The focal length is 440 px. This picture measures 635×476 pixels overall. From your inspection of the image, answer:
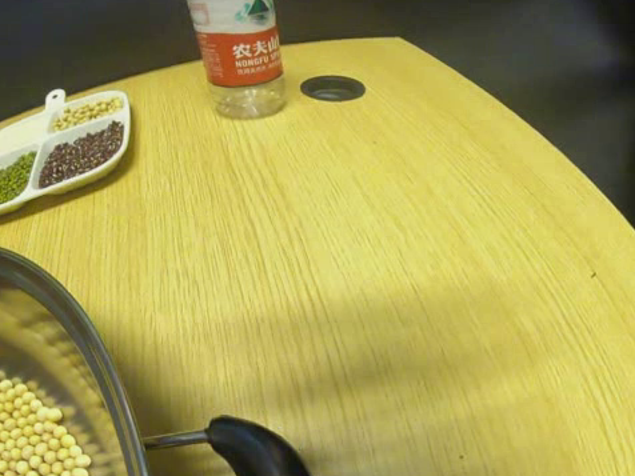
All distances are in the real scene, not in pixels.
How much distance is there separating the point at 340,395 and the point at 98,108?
35.5 centimetres

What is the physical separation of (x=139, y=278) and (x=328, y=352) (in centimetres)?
11.1

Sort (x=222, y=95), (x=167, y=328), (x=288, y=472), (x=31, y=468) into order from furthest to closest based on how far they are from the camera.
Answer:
(x=222, y=95) → (x=167, y=328) → (x=31, y=468) → (x=288, y=472)

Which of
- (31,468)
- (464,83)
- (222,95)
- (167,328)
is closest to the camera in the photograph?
(31,468)

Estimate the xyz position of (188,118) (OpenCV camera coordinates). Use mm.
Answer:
(-101, -119, 339)

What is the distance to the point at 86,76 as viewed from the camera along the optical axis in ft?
1.321

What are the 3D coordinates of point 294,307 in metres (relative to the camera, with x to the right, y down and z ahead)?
(-0.011, 0.036, 0.196)

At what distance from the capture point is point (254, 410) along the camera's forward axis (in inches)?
6.25

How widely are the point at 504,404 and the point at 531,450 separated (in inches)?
1.02

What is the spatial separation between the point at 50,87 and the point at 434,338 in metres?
0.475

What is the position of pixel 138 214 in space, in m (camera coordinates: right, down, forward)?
(-0.110, -0.020, 0.250)

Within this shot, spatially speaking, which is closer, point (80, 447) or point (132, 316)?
point (80, 447)

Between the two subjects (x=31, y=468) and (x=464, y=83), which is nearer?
(x=31, y=468)

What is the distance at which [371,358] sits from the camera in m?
0.177

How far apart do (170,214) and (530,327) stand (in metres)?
0.213

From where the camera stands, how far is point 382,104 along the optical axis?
339mm

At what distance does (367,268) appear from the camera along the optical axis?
213 mm

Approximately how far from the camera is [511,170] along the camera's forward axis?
0.278m

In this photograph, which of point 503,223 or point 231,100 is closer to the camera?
point 503,223

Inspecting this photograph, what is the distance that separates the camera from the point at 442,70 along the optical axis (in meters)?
0.401

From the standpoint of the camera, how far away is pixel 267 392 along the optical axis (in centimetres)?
16.5

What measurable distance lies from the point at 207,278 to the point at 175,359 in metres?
0.052

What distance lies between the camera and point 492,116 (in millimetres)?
332
